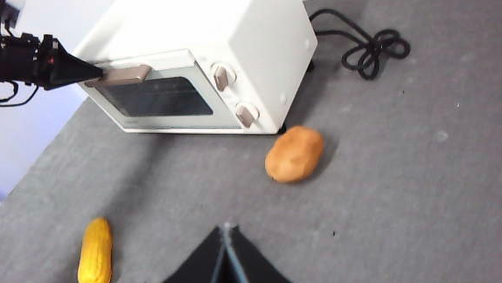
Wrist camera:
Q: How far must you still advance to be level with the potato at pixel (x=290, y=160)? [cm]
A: 36.2 centimetres along the approach axis.
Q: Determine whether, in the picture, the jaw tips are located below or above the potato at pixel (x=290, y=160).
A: In the picture, the jaw tips are below the potato at pixel (x=290, y=160).
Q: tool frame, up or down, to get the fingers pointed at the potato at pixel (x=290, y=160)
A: The gripper should go down.
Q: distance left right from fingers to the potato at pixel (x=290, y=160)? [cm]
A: It's 8.1 centimetres right.
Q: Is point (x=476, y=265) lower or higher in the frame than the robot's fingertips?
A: Point (x=476, y=265) is lower in the frame.
